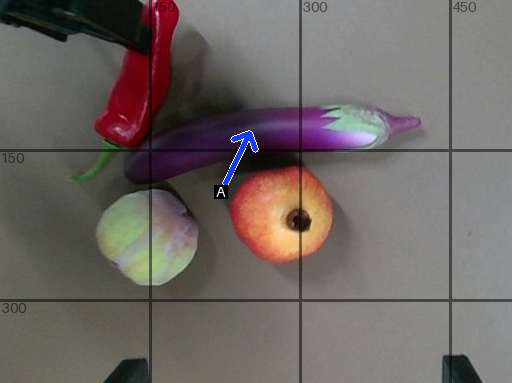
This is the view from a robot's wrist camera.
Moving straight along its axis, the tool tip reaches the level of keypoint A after 24 centimeters.
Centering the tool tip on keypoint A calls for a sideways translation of 5 centimeters left.
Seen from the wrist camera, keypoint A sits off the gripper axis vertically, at 7 centimeters up.
